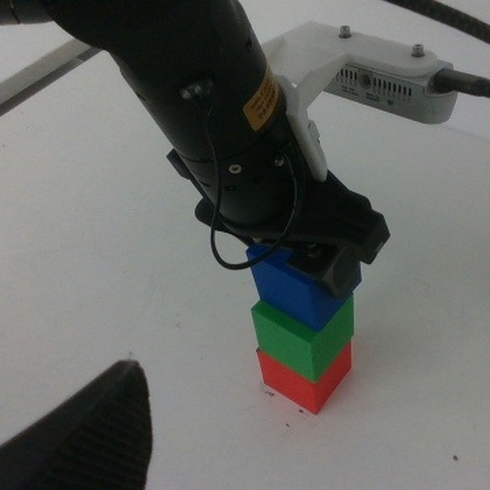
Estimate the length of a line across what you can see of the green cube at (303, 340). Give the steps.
Physical size ~ 6.4 cm
Opposite edges: (259, 343), (350, 337)
Size in the image = sqrt((350 - 259)**2 + (343 - 337)**2) = 91 px
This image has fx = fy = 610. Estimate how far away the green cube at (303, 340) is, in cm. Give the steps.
Depth = focal length * physical size / size in the image = 610 * 6.4 / 91 = 42.9 cm
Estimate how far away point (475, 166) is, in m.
0.631
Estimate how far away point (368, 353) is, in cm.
49.6
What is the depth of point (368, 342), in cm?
50.3
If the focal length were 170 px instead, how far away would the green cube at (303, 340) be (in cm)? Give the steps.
Depth = focal length * physical size / size in the image = 170 * 6.4 / 91 = 12.0 cm
